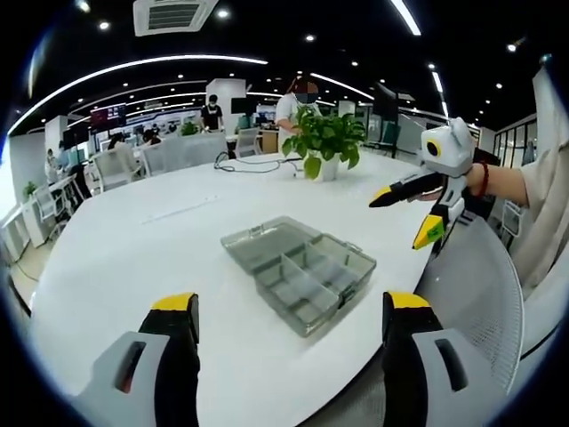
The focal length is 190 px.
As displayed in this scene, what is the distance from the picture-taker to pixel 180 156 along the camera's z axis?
3.295ft

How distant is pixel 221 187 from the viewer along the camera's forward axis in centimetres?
68.4

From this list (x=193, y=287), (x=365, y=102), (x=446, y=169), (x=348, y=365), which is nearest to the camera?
(x=348, y=365)

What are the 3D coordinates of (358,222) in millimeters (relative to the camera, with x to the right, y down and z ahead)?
(184, 27, 473)

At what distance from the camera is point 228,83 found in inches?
174.27

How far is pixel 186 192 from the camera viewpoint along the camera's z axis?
2.080 ft

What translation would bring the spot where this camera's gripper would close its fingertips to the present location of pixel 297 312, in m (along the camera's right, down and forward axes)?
(0.008, 0.082, 0.122)

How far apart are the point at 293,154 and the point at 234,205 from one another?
3.001 ft

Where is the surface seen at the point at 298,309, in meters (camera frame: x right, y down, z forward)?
(0.013, 0.138, 0.244)

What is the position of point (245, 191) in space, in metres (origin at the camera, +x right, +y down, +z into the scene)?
(-0.152, -0.074, 0.643)

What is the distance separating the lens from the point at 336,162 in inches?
30.45

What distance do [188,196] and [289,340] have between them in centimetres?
58.6

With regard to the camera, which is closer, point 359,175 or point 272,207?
point 272,207

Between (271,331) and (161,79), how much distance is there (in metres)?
6.05

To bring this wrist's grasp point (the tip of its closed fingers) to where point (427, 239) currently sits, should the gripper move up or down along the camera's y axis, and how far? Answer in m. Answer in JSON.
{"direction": "up", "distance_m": 0.030}

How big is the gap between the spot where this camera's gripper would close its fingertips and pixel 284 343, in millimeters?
131

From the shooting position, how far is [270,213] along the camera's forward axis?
50.3 cm

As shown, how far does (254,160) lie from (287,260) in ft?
3.17

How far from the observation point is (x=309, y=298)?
0.26 meters

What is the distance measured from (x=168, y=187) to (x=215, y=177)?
0.741ft

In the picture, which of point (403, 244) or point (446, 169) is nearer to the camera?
point (446, 169)

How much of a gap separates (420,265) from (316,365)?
29.7 cm

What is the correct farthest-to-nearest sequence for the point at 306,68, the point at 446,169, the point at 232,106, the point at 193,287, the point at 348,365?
the point at 306,68 → the point at 232,106 → the point at 193,287 → the point at 446,169 → the point at 348,365

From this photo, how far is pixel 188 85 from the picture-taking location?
13.860 feet

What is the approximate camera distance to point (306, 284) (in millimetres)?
250

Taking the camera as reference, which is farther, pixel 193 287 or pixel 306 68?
pixel 306 68

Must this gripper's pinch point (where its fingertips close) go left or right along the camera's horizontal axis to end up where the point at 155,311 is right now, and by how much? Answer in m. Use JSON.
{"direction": "left", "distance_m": 0.070}
